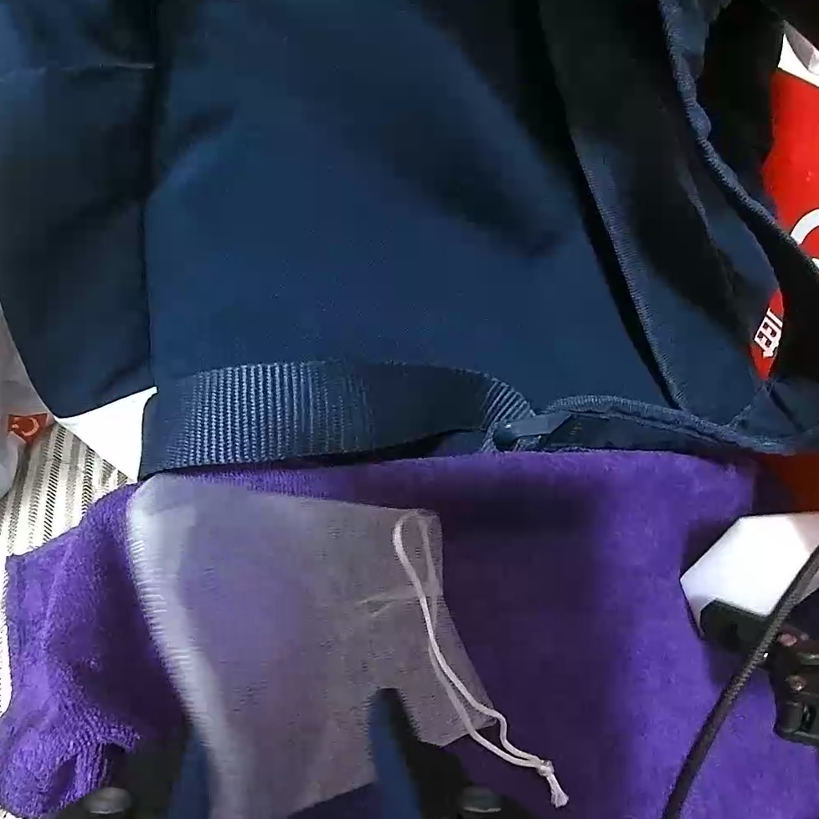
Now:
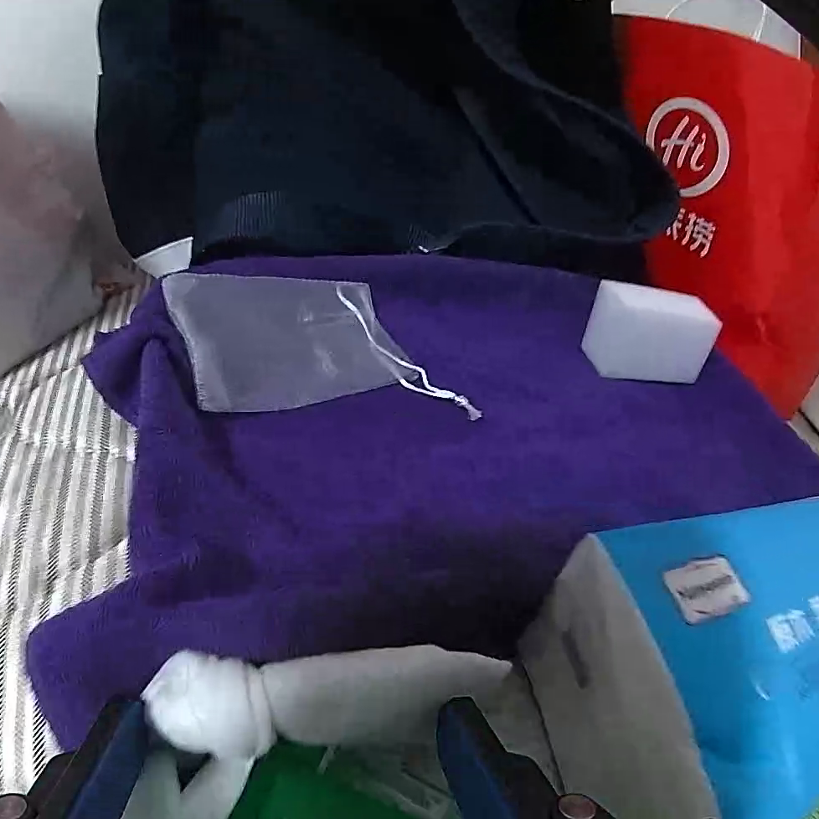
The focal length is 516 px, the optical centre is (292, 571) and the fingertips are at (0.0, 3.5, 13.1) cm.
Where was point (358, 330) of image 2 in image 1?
[417, 624]
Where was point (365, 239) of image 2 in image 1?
[433, 424]
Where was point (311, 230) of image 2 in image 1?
[353, 411]
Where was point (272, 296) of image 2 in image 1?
[293, 542]
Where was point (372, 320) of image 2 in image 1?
[437, 601]
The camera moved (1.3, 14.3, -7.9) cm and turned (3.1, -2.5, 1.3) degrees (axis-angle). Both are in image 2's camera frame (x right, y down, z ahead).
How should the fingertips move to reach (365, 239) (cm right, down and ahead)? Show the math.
Same point in image 1: (433, 424)
Lens distortion: too large to triangulate
Depth ≈ 24.1 cm
Right of the camera ≈ 4.0 cm
Down from the camera ≈ -18.4 cm
From the fingertips = (right, down, depth) − fingertips = (4.0, -18.4, 24.1) − (0.0, 3.5, 13.1) = (4.0, -21.9, 11.0) cm
Between the fingers? no
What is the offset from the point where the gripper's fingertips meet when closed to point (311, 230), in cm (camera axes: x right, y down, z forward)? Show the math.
Same point in image 1: (353, 411)
Lens distortion: too large to triangulate
Depth ≈ 22.5 cm
Right of the camera ≈ 1.0 cm
Down from the camera ≈ -17.7 cm
From the fingertips = (right, down, depth) − fingertips = (1.0, -17.7, 22.5) − (0.0, 3.5, 13.1) = (1.0, -21.2, 9.4) cm
Between the fingers? no
